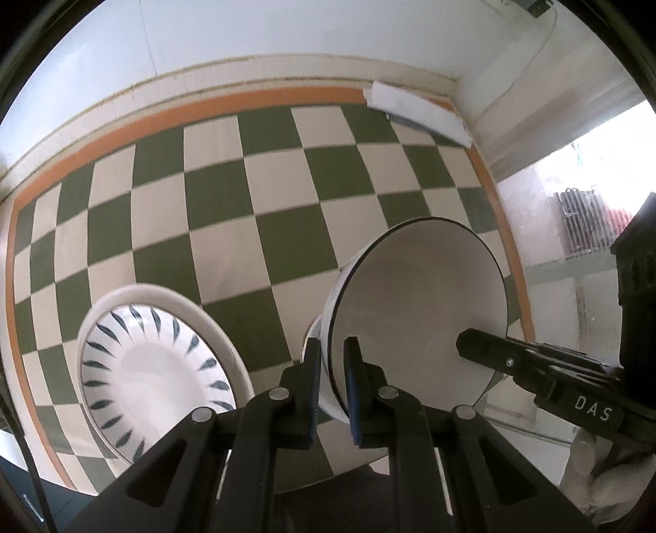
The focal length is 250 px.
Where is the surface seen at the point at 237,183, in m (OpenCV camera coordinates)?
(-0.106, -0.107, 0.257)

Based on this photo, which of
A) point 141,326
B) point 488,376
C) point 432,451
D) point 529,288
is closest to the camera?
point 432,451

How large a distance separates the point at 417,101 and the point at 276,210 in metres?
0.31

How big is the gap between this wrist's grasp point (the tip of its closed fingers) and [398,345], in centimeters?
4.5

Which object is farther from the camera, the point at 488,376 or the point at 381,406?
the point at 488,376

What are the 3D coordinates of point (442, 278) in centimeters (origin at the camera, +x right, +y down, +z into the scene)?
(6.7, 0.0, 14.2)

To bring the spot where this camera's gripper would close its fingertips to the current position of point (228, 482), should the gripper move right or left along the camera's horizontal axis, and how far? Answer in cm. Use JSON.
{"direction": "left", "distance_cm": 2.3}

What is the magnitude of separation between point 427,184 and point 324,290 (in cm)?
21.5

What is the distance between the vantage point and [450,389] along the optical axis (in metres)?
0.13

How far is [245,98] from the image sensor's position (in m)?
0.28

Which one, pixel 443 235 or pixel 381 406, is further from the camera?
pixel 443 235

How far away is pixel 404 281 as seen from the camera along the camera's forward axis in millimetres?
142

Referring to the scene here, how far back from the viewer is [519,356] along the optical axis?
97mm

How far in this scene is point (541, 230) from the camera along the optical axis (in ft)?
1.30

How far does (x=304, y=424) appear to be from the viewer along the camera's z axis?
0.221 feet

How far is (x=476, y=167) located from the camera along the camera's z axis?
1.205 ft

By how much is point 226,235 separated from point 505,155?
553 mm

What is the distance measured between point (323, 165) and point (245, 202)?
10.5 centimetres

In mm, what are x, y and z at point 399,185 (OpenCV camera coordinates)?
(91, -122, 312)

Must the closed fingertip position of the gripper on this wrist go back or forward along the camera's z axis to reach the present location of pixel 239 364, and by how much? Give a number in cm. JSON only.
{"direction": "forward", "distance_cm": 5.6}

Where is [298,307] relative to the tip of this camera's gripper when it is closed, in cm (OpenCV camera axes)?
(-3.3, -0.4, 12.5)

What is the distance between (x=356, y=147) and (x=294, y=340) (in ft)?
0.83

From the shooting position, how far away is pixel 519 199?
16.64 inches

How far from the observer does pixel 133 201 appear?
22.0 cm

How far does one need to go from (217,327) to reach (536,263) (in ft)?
2.01

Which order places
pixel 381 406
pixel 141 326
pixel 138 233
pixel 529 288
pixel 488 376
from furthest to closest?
pixel 529 288 > pixel 138 233 > pixel 141 326 > pixel 488 376 > pixel 381 406

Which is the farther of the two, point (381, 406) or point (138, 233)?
point (138, 233)
